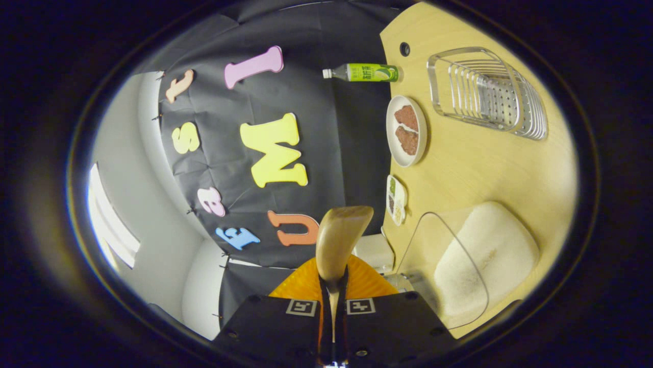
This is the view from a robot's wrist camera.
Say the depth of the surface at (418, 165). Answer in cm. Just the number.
40.6
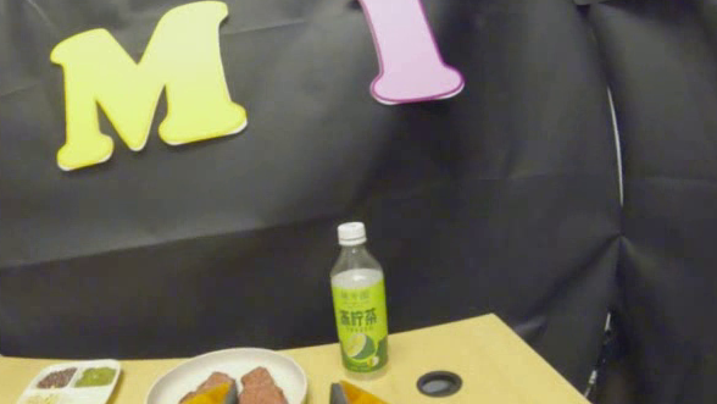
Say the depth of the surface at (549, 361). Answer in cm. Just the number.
76.9
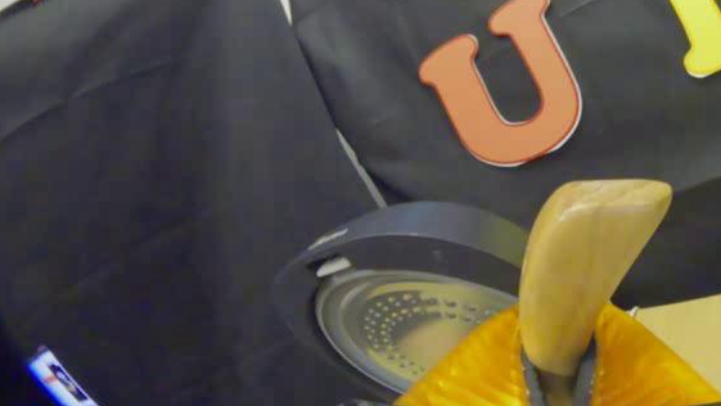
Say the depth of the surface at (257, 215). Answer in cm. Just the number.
85.9
